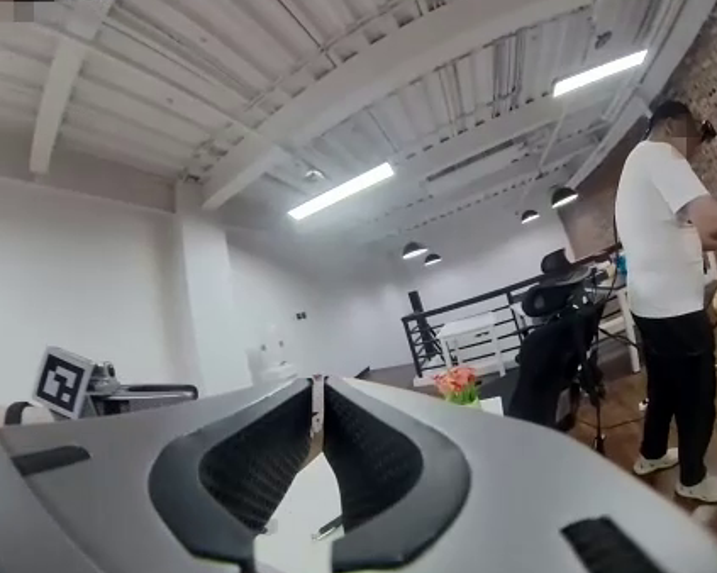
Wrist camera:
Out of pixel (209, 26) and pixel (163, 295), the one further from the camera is pixel (163, 295).
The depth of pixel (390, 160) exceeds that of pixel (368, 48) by 176 centimetres.
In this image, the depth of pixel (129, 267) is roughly 175 centimetres.
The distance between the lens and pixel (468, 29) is 112 centimetres.
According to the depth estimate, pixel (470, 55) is 168 centimetres from the camera.
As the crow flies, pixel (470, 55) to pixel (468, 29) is 75 centimetres.
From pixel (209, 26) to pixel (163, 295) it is 224 centimetres.
